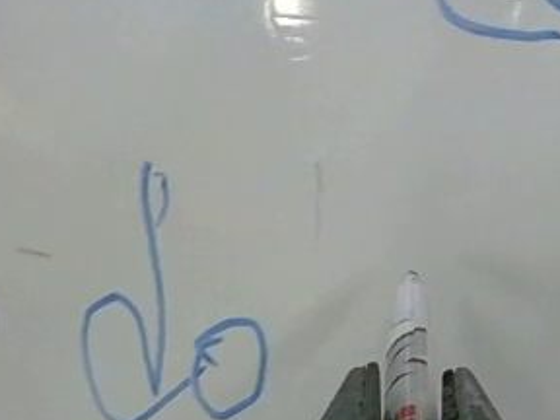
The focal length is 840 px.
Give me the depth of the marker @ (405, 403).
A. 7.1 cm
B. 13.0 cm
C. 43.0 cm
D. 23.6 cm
B

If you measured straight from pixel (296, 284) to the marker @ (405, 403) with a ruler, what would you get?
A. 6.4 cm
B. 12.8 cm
B

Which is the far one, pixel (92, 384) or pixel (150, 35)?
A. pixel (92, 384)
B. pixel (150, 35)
A

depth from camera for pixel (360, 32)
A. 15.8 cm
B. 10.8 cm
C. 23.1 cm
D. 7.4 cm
C

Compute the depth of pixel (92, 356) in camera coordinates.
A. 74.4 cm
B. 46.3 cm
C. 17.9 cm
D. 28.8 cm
D

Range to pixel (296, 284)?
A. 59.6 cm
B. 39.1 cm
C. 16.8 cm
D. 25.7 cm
D

